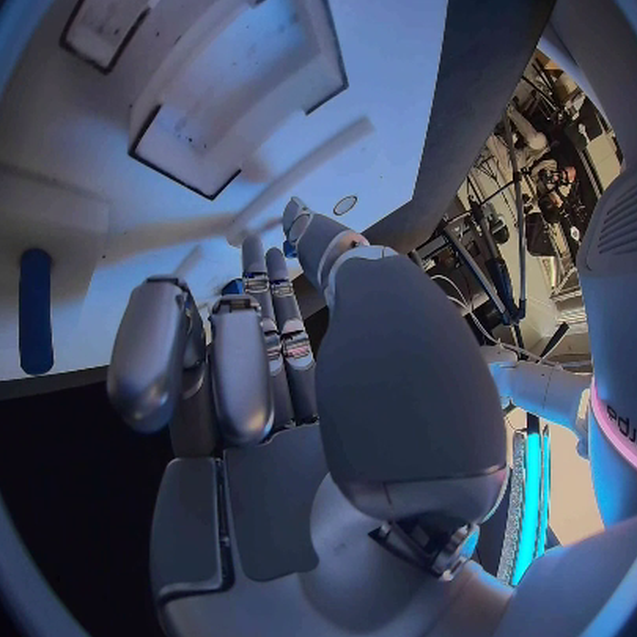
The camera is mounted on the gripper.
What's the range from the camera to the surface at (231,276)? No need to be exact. 19 cm
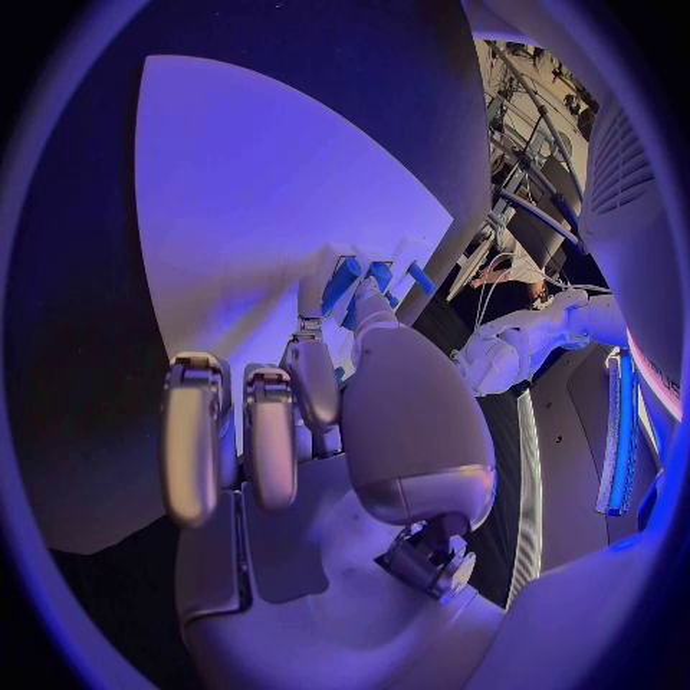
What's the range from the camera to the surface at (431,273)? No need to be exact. 42 cm
